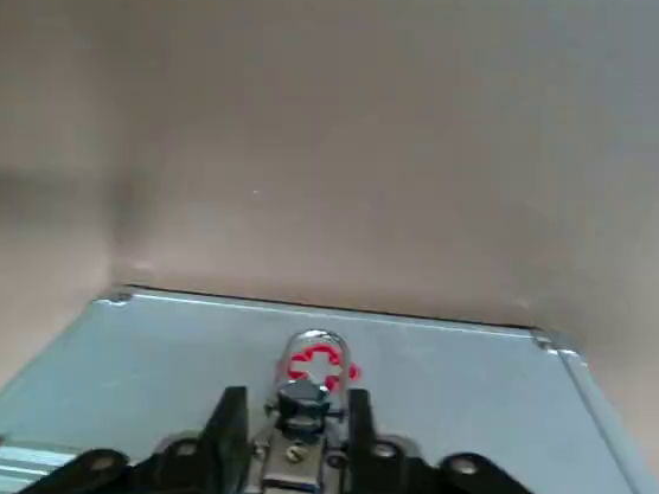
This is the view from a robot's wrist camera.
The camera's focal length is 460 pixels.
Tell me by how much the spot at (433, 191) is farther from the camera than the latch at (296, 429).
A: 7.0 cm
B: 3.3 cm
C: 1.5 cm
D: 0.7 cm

A

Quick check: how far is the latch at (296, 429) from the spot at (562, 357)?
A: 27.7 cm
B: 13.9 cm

B

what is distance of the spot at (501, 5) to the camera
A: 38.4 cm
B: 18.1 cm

B

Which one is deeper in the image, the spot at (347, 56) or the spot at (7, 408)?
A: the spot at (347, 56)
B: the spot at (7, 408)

A

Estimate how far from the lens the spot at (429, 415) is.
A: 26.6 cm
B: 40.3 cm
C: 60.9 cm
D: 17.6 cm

D

